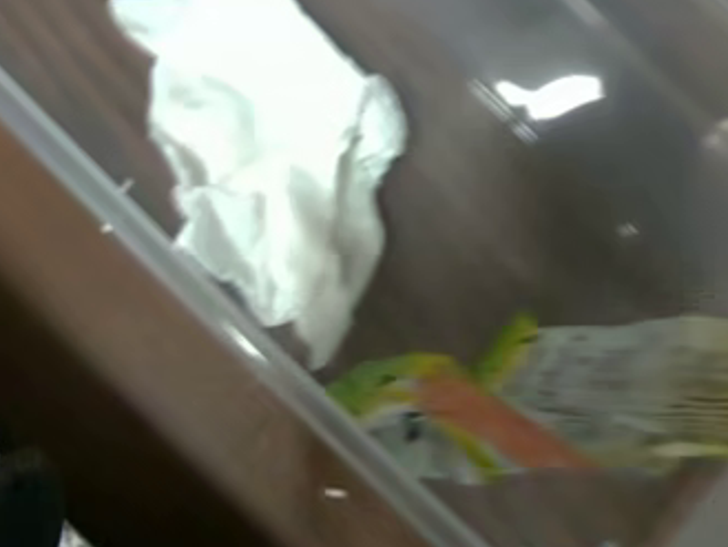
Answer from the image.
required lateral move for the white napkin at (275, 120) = left
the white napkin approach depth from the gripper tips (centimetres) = 14
